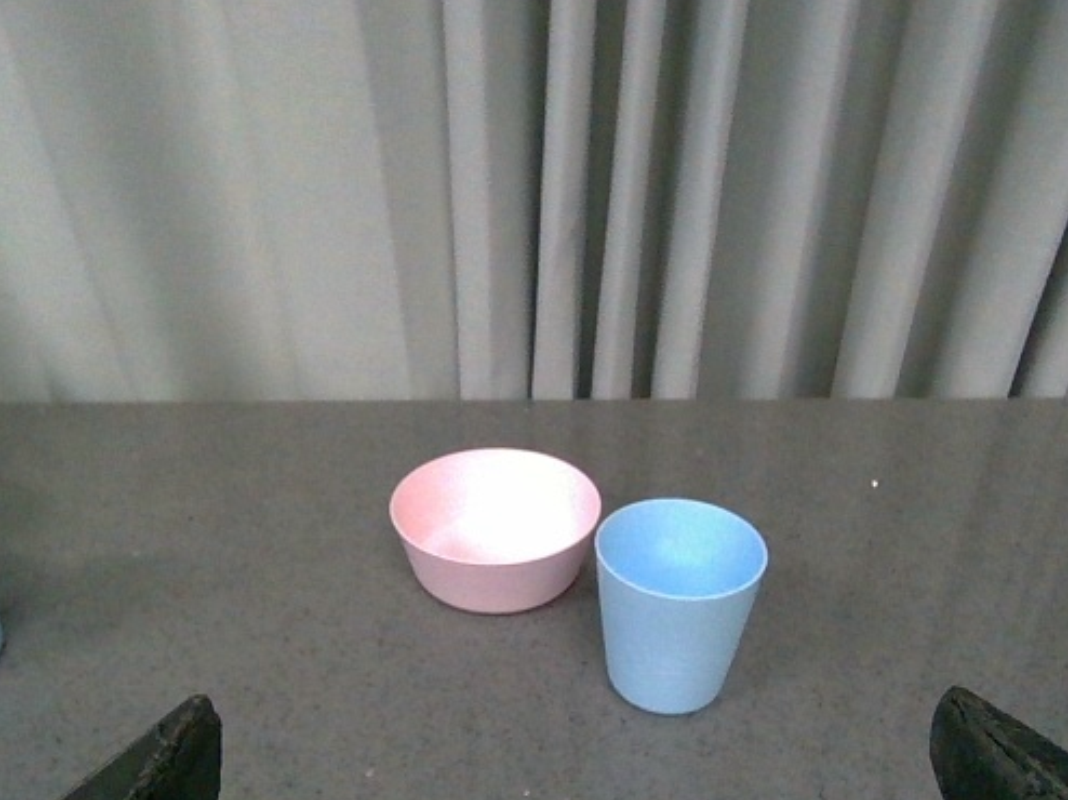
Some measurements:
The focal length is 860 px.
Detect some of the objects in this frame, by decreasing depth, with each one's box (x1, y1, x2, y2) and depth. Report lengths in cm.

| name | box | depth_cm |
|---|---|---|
| pink bowl | [389, 448, 601, 614] | 53.9 |
| light blue cup | [595, 497, 767, 714] | 43.0 |

